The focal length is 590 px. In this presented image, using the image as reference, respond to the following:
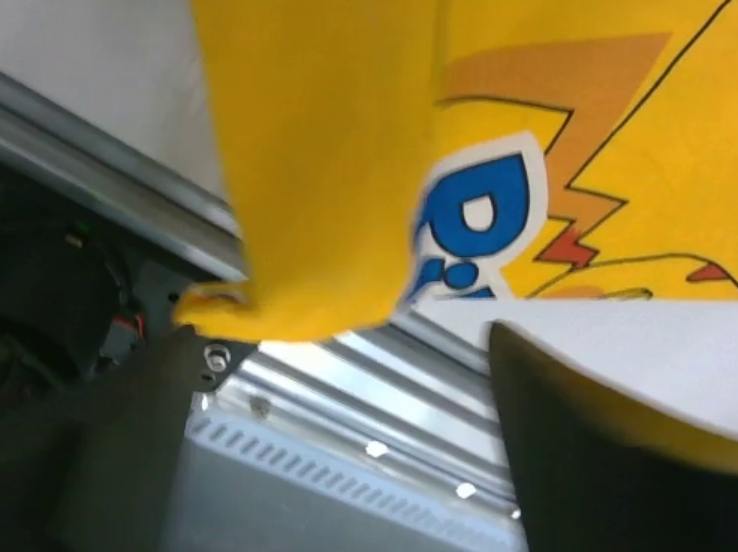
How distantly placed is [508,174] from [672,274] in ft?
0.355

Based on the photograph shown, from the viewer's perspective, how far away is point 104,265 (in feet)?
0.813

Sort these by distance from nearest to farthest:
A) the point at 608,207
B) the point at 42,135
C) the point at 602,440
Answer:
1. the point at 602,440
2. the point at 42,135
3. the point at 608,207

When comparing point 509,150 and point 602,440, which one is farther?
point 509,150

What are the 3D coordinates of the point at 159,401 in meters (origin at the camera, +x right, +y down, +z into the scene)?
(-0.042, 0.025, 0.115)

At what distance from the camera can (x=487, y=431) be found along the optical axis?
36.9 cm

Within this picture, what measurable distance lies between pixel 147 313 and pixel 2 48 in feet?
0.432

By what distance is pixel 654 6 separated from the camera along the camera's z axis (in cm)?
21.0

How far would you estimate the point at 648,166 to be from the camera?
252 millimetres

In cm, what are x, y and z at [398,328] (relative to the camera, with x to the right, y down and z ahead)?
(1.5, 2.7, 30.8)

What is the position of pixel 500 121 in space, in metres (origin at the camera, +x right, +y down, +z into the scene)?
(0.053, -0.062, 0.235)

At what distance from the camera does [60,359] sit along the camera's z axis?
214 mm

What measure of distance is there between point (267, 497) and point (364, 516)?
7.4 centimetres

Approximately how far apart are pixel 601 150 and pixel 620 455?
0.195 metres

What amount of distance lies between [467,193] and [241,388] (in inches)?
6.64

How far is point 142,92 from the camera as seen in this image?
0.218 m

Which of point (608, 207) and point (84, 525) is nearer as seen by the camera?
point (84, 525)

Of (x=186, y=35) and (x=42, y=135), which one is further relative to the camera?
(x=42, y=135)

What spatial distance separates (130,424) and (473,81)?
0.584ft

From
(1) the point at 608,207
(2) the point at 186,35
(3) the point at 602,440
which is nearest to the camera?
(3) the point at 602,440

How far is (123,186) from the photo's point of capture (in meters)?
0.244

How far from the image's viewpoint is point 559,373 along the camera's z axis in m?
0.106

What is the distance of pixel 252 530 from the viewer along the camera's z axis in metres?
0.430
